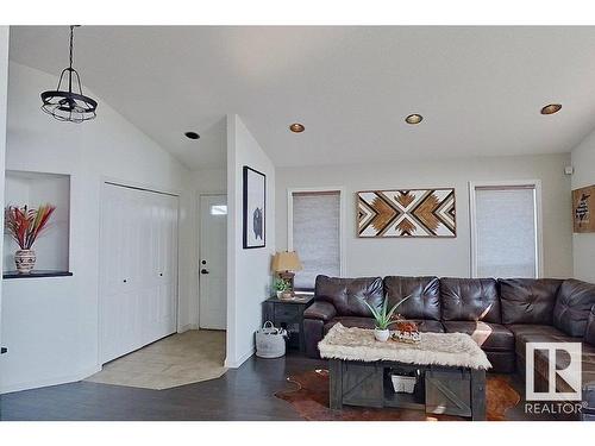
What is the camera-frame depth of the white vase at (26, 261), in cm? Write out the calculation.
Opposite edges: (25, 249), (25, 274)
Real size parallel to the image plane ≈ 22.8 cm
Apparent size = 274 - 249 = 25 px
Focal length ≈ 370 px
Depth = focal length · real size / apparent size = 370 · 22.8 / 25 = 337.4 cm
